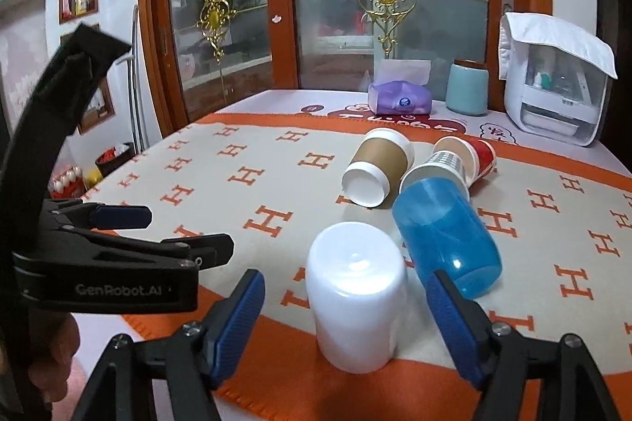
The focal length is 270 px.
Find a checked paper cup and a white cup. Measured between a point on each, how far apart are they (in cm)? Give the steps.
Checked paper cup: pixel (443, 168), depth ≈ 24.8 cm
White cup: pixel (356, 295), depth ≈ 11.8 cm
Gap in the image plane ≈ 11.5 cm
Depth gap = 24.8 - 11.8 = 13.0 cm
Total distance = √(gap in the image plane² + depth gap²) = √(11.5² + 13.0²) = 17.4 cm
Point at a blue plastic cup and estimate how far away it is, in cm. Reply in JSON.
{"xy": [447, 233], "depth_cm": 20.4}
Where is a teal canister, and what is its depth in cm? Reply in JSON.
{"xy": [467, 88], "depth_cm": 57.9}
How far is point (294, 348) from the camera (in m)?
0.18
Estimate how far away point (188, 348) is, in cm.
6.5
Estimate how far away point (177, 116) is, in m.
1.17
